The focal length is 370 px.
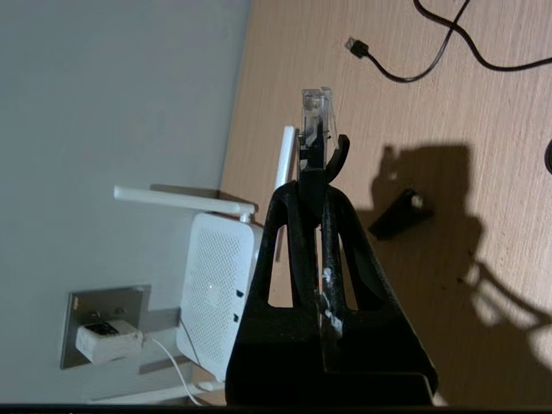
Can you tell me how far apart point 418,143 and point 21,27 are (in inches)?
16.77

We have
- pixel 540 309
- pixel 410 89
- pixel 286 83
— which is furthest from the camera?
pixel 286 83

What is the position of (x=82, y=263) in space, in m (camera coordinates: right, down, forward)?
(-0.238, 0.069, 0.457)

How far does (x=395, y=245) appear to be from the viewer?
0.394 meters

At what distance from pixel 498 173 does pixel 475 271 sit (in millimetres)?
91

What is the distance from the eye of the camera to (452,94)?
0.366 meters

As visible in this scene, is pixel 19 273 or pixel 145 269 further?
pixel 145 269

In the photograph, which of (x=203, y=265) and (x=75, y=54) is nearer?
(x=75, y=54)

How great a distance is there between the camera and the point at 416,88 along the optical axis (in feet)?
1.287

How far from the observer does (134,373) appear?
1.729 feet

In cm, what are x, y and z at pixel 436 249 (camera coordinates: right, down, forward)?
(15.8, 4.2, 36.6)

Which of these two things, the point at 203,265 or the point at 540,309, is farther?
the point at 203,265

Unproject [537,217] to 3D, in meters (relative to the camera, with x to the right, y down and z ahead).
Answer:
(0.222, 0.009, 0.312)

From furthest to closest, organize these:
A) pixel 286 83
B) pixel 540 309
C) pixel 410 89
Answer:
1. pixel 286 83
2. pixel 410 89
3. pixel 540 309

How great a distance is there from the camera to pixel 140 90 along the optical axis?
0.480 m

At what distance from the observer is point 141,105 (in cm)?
48.4

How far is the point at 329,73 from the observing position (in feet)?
1.539

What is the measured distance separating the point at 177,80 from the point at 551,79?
425 mm

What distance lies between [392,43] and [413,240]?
0.219 metres

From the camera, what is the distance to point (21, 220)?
1.328ft

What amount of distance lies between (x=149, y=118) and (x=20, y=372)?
34.0 centimetres

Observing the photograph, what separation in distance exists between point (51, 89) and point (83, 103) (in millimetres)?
34

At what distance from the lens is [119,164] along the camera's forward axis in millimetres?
474
